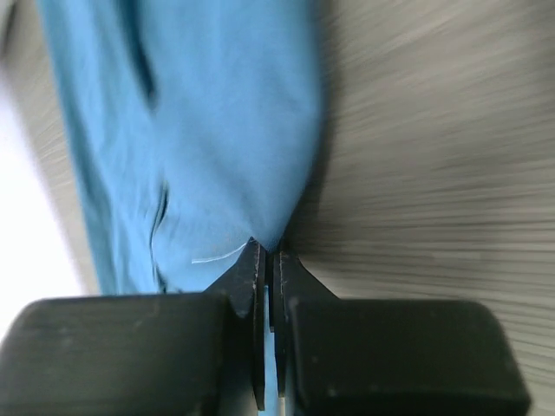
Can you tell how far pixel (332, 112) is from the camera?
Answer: 11.2 cm
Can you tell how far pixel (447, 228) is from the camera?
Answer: 9.8 cm
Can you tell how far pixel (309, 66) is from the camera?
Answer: 10.9 cm
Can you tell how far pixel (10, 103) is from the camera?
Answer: 41.5 cm
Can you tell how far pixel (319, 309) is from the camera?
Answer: 4.0 cm
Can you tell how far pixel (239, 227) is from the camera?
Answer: 15.3 cm
